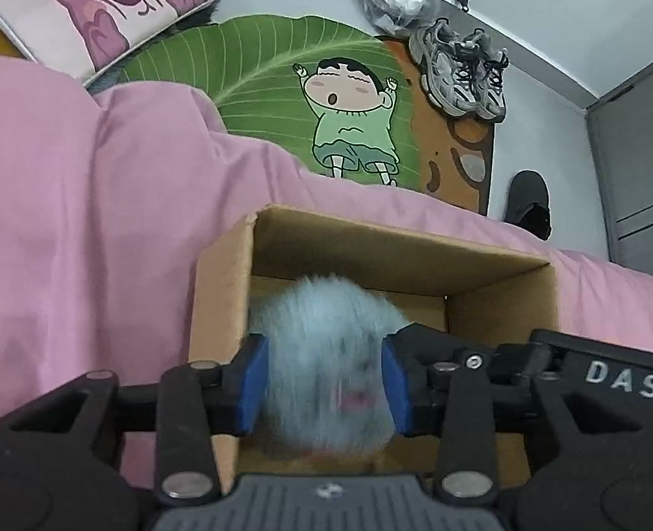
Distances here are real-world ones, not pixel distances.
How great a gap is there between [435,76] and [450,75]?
3.7 cm

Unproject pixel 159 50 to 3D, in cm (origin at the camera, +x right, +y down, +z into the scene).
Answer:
(-30.3, -38.4, 76.1)

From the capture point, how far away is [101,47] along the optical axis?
2.111ft

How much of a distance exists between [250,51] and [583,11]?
3.080 ft

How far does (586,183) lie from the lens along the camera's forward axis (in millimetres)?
1280

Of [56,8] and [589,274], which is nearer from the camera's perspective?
[589,274]

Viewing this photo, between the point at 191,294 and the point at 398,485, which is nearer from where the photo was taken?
the point at 398,485

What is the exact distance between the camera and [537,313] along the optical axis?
0.735ft

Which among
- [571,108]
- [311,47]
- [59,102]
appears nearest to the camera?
[59,102]

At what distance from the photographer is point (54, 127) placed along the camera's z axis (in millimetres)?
227

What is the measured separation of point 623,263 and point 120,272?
1.374 m

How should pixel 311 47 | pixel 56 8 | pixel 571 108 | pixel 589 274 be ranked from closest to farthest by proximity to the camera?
1. pixel 589 274
2. pixel 56 8
3. pixel 311 47
4. pixel 571 108

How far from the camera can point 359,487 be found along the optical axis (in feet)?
0.207

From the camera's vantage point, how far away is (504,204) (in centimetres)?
106.9

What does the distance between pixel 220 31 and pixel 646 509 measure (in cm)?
96.5

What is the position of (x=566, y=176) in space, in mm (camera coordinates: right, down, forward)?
(692, -247, 1236)

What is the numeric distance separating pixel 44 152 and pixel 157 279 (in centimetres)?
9.6

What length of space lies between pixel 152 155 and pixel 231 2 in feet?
2.647

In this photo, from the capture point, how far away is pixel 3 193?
0.688 ft

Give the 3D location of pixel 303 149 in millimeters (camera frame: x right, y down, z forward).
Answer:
(-42, -213, 856)

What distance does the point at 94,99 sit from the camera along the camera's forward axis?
0.812 feet

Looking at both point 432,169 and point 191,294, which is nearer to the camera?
point 191,294

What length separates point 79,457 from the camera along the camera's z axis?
0.064 meters
